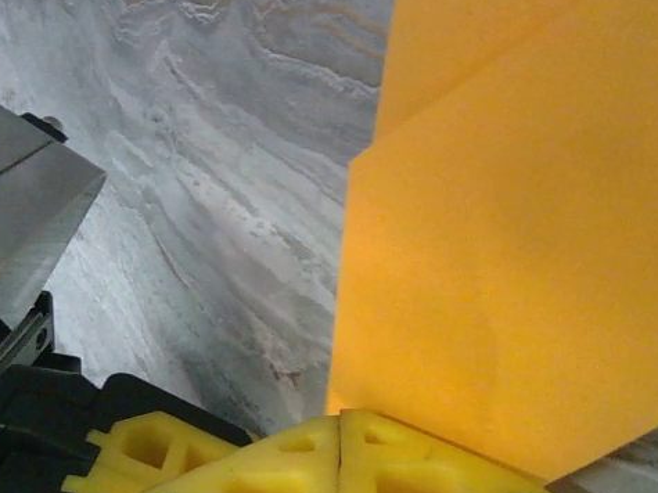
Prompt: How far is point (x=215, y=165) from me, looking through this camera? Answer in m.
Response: 0.137m

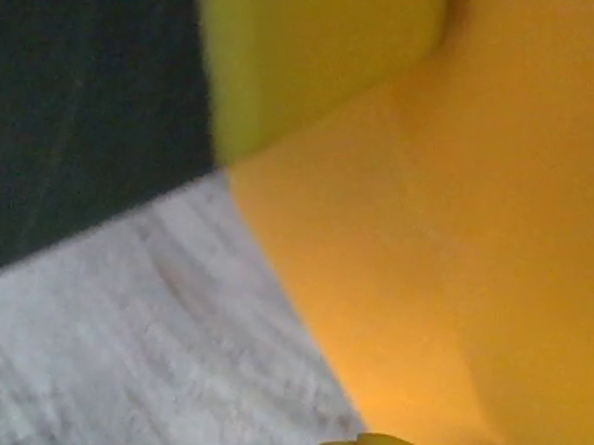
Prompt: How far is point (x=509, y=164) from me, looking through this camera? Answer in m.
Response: 0.096m

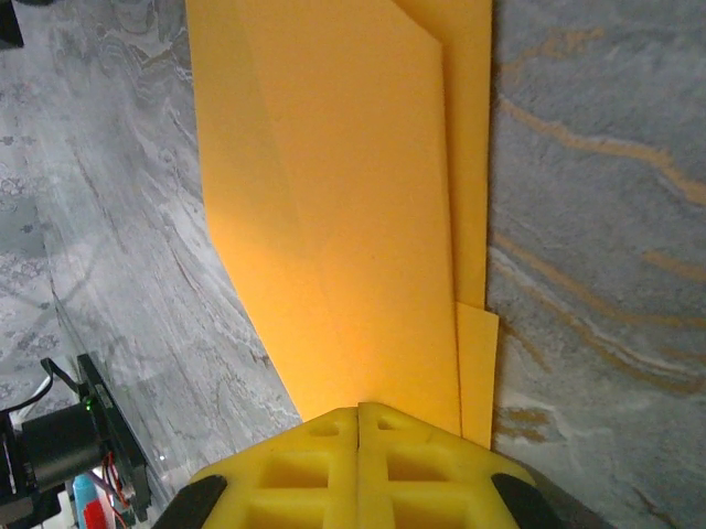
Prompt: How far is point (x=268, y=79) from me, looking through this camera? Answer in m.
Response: 0.096m

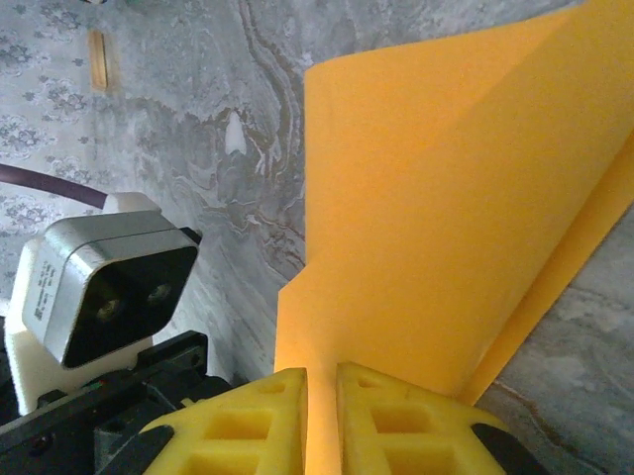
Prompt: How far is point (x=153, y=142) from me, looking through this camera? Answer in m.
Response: 0.279m

